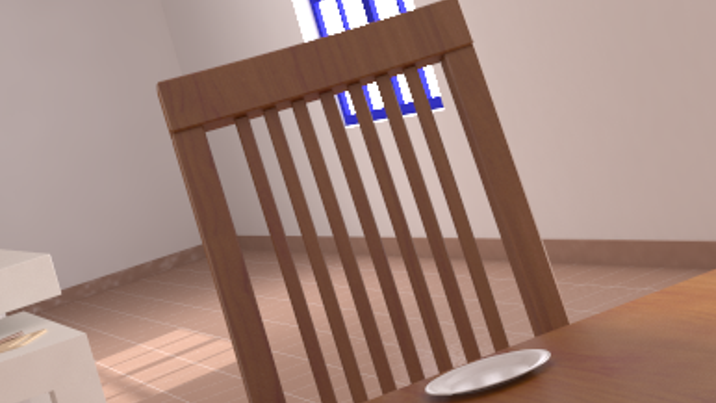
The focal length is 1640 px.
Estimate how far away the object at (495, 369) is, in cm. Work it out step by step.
Edge pixels: (426, 392), (550, 353)
Real span ≈ 10.8 cm
Apparent span = √((550 − 426)² + (392 − 353)²) = 130 px
Distance = focal length × real span ÷ apparent span = 1640 × 10.8 ÷ 130 = 136.2 cm
